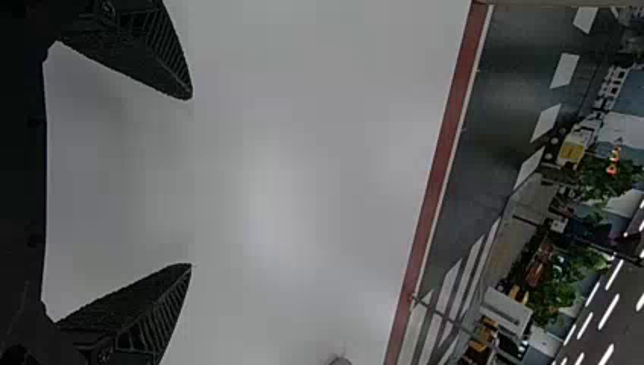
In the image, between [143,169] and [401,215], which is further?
[401,215]

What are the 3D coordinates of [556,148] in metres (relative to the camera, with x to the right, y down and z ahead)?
(5.246, -0.733, 7.293)

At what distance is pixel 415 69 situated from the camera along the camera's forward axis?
42.3 centimetres

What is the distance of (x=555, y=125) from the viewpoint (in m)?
7.250

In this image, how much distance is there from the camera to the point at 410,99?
44.3 cm

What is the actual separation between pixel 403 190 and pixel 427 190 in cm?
242.0

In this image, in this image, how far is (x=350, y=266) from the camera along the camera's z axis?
502mm

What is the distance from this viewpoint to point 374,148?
1.405 feet

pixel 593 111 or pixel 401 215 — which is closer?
pixel 401 215

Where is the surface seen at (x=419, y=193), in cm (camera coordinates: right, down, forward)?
(16.8, 2.2, 56.5)

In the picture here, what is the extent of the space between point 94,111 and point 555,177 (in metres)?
8.772

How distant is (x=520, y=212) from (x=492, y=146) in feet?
10.671

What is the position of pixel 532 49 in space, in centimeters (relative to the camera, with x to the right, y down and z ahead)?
(246.5, -154.4, 382.1)

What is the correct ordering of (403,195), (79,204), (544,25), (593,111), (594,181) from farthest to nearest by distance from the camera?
(593,111)
(594,181)
(544,25)
(403,195)
(79,204)

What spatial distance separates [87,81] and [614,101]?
15280 mm

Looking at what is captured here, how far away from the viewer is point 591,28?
631.2cm

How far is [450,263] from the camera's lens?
4.401 m

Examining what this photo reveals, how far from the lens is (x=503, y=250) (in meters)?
7.225

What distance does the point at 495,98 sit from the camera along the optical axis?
3378 mm

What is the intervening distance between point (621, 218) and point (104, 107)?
44.647 ft

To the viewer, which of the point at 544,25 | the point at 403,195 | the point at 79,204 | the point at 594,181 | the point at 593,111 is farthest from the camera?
the point at 593,111

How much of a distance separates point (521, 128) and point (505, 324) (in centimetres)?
421.7

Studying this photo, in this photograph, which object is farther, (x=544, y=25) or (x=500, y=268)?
(x=500, y=268)
